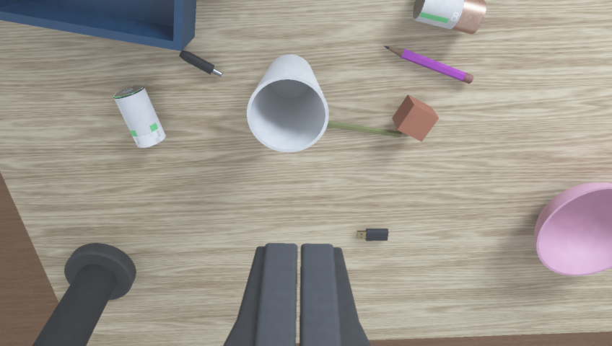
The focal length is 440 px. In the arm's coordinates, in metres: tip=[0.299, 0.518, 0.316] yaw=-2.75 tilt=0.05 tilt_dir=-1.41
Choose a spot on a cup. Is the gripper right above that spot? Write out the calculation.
Cup: at (288, 106)
Where the gripper would land: (299, 5)
Gap right in the image ≈ -0.010 m
Gap up in the image ≈ -0.100 m
Image right, in the arm's axes = (cos(yaw), sin(yaw)) = (cos(-2.75), sin(-2.75)) = (-0.924, -0.382)
Image up, in the arm's axes = (-sin(yaw), cos(yaw)) = (0.382, -0.924)
Move = gap right · image right + gap up · image up = -0.010 · (-0.924, -0.382) + (-0.100) · (0.382, -0.924) = (-0.029, 0.096) m
Target = tip + move = (0.299, 0.518) + (-0.029, 0.096) = (0.270, 0.614) m
Distance to move = √((-0.029)² + 0.096²) = 0.100 m
Lined up (within 0.02 m)? 0.100 ≥ 0.02, so no
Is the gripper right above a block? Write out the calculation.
Block: at (415, 118)
Where the gripper would land: (299, 5)
Gap right in the image ≈ 0.127 m
Gap up in the image ≈ -0.107 m
Image right, in the arm's axes = (cos(yaw), sin(yaw)) = (cos(-2.75), sin(-2.75)) = (-0.924, -0.382)
Image up, in the arm's axes = (-sin(yaw), cos(yaw)) = (0.382, -0.924)
Move = gap right · image right + gap up · image up = 0.127 · (-0.924, -0.382) + (-0.107) · (0.382, -0.924) = (-0.158, 0.050) m
Target = tip + move = (0.299, 0.518) + (-0.158, 0.050) = (0.141, 0.568) m
Distance to move = √((-0.158)² + 0.050²) = 0.166 m
Lined up (within 0.02 m)? 0.166 ≥ 0.02, so no
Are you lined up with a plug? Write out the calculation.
Plug: at (199, 63)
Where the gripper would land: (299, 5)
Gap right in the image ≈ -0.103 m
Gap up in the image ≈ -0.059 m
Image right, in the arm's axes = (cos(yaw), sin(yaw)) = (cos(-2.75), sin(-2.75)) = (-0.924, -0.382)
Image up, in the arm's axes = (-sin(yaw), cos(yaw)) = (0.382, -0.924)
Move = gap right · image right + gap up · image up = -0.103 · (-0.924, -0.382) + (-0.059) · (0.382, -0.924) = (0.073, 0.094) m
Target = tip + move = (0.299, 0.518) + (0.073, 0.094) = (0.372, 0.612) m
Distance to move = √(0.073² + 0.094²) = 0.119 m
Lined up (within 0.02 m)? 0.119 ≥ 0.02, so no
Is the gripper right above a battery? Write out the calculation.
Battery: at (451, 14)
Where the gripper would land: (299, 5)
Gap right in the image ≈ 0.145 m
Gap up in the image ≈ 0.000 m
Image right, in the arm's axes = (cos(yaw), sin(yaw)) = (cos(-2.75), sin(-2.75)) = (-0.924, -0.382)
Image up, in the arm's axes = (-sin(yaw), cos(yaw)) = (0.382, -0.924)
Move = gap right · image right + gap up · image up = 0.145 · (-0.924, -0.382) + 0.000 · (0.382, -0.924) = (-0.134, -0.055) m
Target = tip + move = (0.299, 0.518) + (-0.134, -0.055) = (0.165, 0.463) m
Distance to move = √((-0.134)² + (-0.055)²) = 0.145 m
Lined up (within 0.02 m)? 0.145 ≥ 0.02, so no
